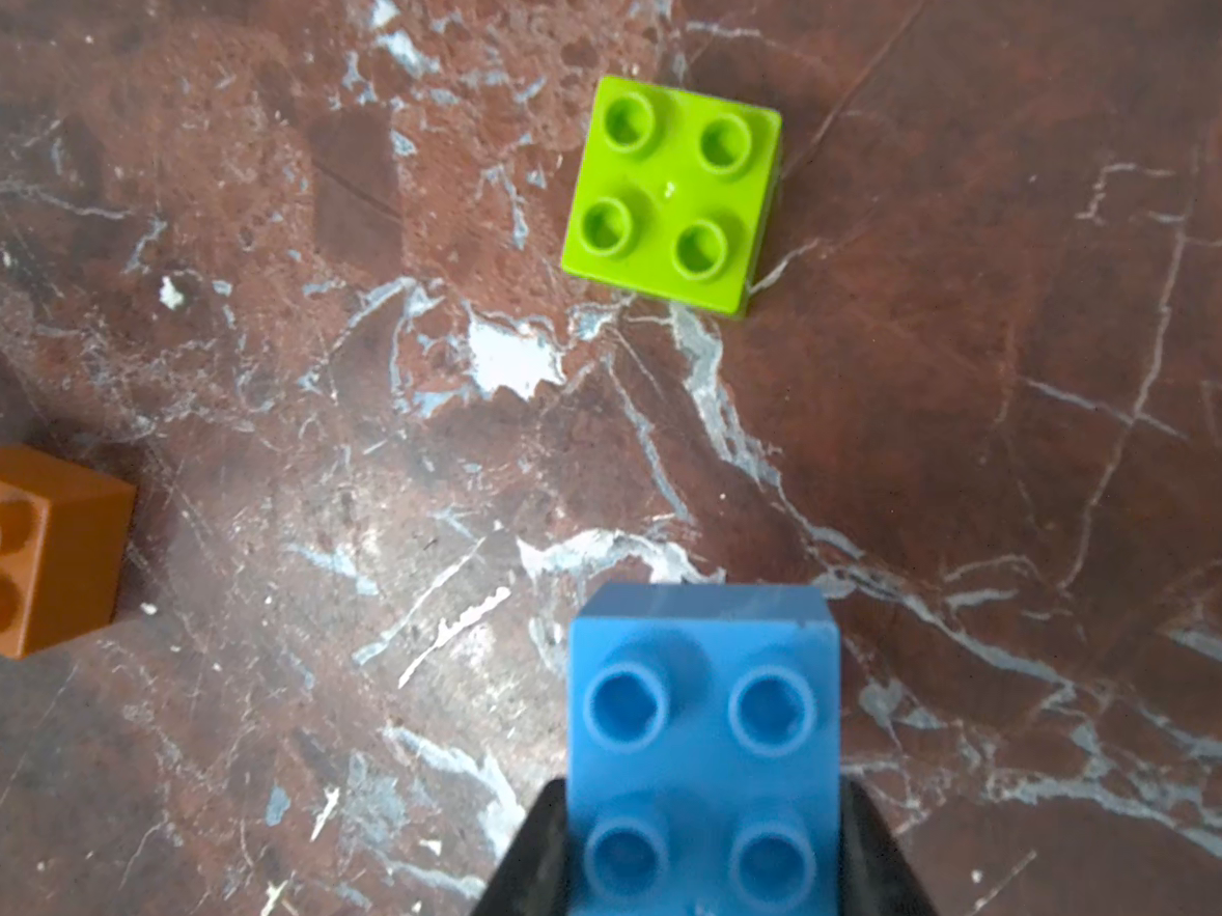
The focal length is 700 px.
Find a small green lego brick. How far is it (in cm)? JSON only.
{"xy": [682, 154], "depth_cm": 11.8}
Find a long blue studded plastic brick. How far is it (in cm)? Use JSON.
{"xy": [702, 668], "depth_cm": 8.1}
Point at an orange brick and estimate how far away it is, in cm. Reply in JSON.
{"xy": [10, 521], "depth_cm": 13.6}
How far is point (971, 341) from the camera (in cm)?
13.1
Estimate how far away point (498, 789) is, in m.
0.148
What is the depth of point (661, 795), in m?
0.080
